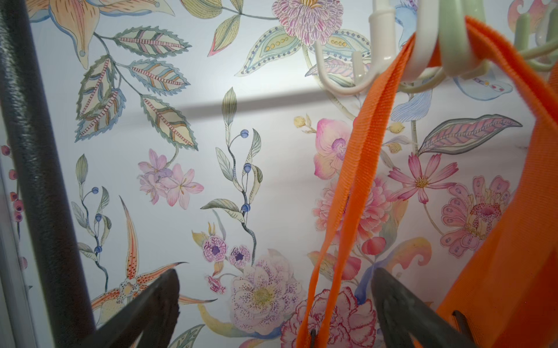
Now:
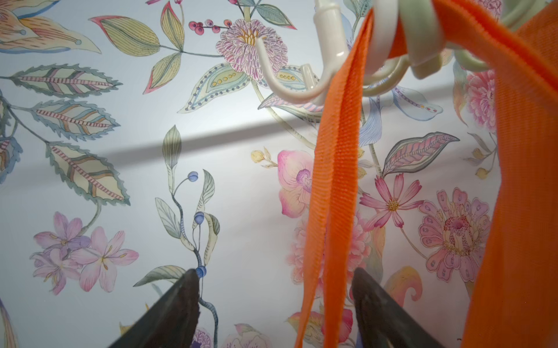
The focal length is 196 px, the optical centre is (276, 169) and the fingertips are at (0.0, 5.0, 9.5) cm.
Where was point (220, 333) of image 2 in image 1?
[257, 251]
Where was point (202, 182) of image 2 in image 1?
[251, 139]
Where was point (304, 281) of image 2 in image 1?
[326, 231]
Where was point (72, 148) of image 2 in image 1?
[157, 101]
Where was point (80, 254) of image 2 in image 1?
[166, 181]
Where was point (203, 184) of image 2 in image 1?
[251, 141]
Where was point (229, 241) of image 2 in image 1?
[268, 189]
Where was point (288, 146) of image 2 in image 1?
[329, 115]
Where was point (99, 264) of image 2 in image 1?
[178, 190]
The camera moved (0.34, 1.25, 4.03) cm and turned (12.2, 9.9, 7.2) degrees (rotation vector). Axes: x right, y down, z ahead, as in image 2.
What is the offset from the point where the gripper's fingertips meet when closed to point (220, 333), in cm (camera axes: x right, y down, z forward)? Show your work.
In image 1: (257, 251)
Lens distortion: small, but non-square pixels can throw off triangulation
Estimated depth ≈ 21.2 cm
Right of the camera ≈ -6.1 cm
Down from the camera ≈ 16.6 cm
Offset = (right, down, depth) - fingertips = (-6.1, 16.6, 21.2) - (0.0, 5.0, 9.5) = (-6.1, 11.6, 11.7) cm
Would closing now pinch that exact spot? no
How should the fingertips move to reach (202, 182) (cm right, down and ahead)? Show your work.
In image 1: (251, 139)
Lens distortion: small
Without the rotation = (251, 139) rotated by (-12.2, -9.9, -7.2) degrees = (215, 186)
Shift in x = 215 - 202 = 13 px
Pixels from centre = 215 - 276 = -61 px
Depth = (focal length × move right - pixels from centre × move ahead) / shift = (196 × 0.34 - (-61) × 4.03) / 13 = (66.64 - (-245.83)) / 13 = 312.47 / 13 = 24.0 cm
Right of the camera = (x - centre x) × depth / focal length = (202 - 276) × 24.0 / 196 = -9.1 cm
Down from the camera = (y - centre y) × depth / focal length = (182 - 169) × 24.0 / 196 = 1.6 cm
Offset = (right, down, depth) - fingertips = (-9.1, 1.6, 24.0) - (0.0, 5.0, 9.5) = (-9.1, -3.4, 14.5) cm
Would closing now pinch that exact spot? no
